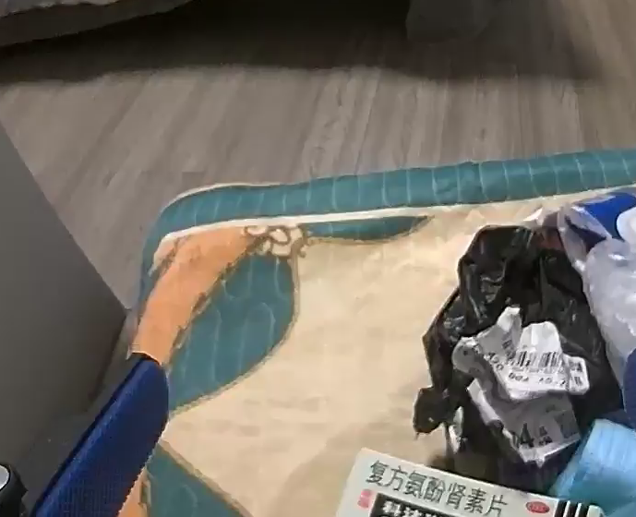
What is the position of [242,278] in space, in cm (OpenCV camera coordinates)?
(-5.5, 1.5, 41.2)

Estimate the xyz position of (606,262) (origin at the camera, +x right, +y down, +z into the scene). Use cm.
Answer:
(14.6, 0.5, 26.4)

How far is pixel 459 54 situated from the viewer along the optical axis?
95.6cm

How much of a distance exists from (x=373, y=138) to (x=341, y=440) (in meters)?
0.602

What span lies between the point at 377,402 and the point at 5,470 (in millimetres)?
284

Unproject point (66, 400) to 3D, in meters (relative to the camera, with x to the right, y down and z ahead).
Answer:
(-0.249, 0.143, 0.511)

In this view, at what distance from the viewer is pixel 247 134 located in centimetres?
91.4

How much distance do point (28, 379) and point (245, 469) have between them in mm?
257

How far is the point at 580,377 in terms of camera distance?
0.263 metres

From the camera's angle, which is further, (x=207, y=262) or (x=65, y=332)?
(x=65, y=332)

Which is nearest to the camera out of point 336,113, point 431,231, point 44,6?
point 431,231

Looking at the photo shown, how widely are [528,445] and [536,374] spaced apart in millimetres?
37

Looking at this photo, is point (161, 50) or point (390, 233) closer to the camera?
point (390, 233)

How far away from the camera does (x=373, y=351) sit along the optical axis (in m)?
0.363

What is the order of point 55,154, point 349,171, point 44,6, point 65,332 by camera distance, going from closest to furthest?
point 65,332
point 349,171
point 55,154
point 44,6

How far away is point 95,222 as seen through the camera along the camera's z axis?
2.789 feet

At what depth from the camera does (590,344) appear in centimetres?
27.8

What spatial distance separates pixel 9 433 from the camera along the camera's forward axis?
0.434 m

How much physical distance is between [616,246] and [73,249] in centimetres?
46.8

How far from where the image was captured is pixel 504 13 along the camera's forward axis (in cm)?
102.8

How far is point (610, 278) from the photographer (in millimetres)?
257

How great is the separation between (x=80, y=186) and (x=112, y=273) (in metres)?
0.228
